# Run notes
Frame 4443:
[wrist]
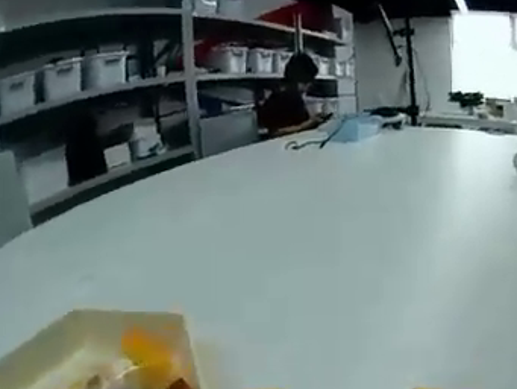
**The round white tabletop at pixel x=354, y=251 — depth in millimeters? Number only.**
307

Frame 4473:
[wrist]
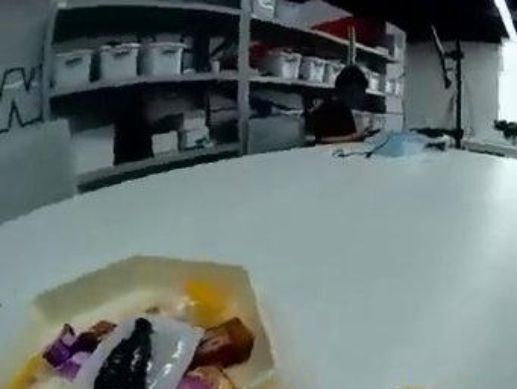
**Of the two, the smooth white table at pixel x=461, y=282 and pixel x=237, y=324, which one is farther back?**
smooth white table at pixel x=461, y=282

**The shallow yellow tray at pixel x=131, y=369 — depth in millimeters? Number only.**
128

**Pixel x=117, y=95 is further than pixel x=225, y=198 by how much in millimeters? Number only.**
1578

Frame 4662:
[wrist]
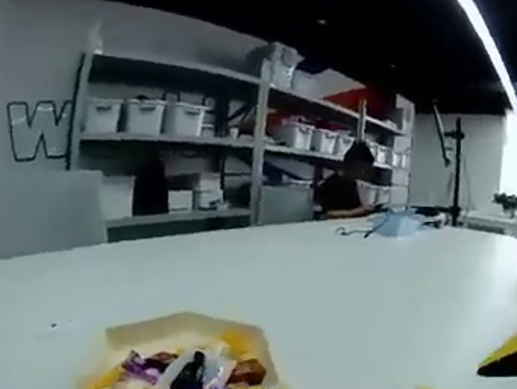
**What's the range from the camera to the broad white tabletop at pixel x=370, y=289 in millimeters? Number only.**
559

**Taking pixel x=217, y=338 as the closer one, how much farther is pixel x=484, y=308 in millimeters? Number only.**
71

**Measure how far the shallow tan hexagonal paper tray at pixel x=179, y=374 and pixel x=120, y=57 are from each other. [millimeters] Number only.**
2175

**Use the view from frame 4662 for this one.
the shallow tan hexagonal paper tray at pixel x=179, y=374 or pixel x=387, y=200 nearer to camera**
shallow tan hexagonal paper tray at pixel x=179, y=374

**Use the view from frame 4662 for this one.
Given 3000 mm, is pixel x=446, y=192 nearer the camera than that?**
No.

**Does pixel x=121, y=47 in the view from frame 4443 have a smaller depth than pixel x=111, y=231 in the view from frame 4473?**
No.

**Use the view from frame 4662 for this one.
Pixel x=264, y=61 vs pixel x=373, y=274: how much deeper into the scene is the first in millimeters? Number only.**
1950

